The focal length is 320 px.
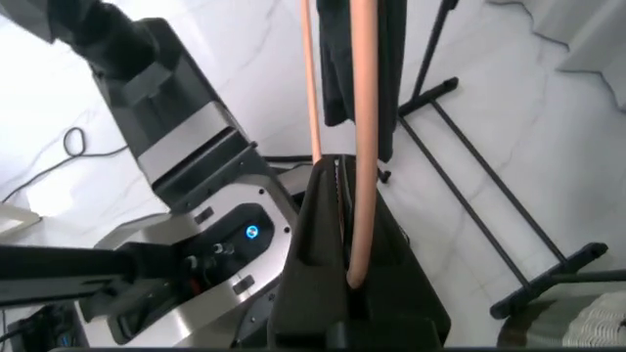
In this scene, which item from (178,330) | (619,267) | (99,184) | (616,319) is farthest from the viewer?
(99,184)

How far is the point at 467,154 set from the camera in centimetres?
112.3

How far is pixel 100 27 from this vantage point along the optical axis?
0.409 meters

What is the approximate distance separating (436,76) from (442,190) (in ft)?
1.517

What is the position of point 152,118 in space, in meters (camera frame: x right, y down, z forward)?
(-0.235, -0.082, 0.464)

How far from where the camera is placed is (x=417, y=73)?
4.078 ft

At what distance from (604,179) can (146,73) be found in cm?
136.9

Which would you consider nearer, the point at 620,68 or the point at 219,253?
the point at 219,253

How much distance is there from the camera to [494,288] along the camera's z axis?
978 millimetres

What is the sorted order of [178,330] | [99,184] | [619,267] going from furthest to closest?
[99,184] → [619,267] → [178,330]

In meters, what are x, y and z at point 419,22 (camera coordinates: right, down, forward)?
(0.455, -0.638, 1.318)

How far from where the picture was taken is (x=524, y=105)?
3.796ft

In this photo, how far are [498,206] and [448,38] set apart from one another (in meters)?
0.708

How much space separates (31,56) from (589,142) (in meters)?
2.380

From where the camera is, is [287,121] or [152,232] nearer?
[152,232]

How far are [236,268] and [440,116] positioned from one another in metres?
1.029

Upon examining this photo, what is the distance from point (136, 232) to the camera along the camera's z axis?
38.4 centimetres

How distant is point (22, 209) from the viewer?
44.28 inches

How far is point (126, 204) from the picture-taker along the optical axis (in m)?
1.154

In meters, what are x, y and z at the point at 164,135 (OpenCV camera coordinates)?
(-0.210, -0.056, 0.451)

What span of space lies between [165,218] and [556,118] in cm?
132.0

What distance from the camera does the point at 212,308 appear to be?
1.187 ft

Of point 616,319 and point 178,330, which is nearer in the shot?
point 178,330
